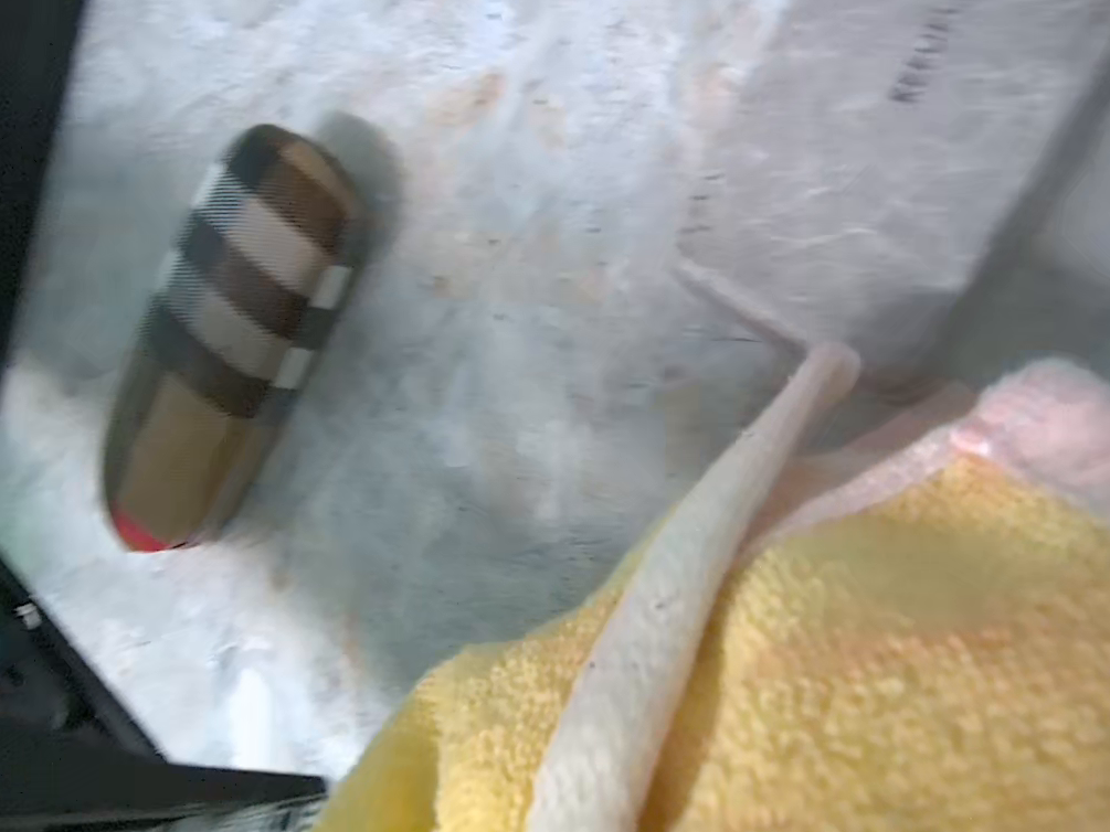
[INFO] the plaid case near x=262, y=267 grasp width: 60 mm
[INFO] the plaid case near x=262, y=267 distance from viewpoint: 257 mm
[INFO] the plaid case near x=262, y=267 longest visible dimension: 156 mm
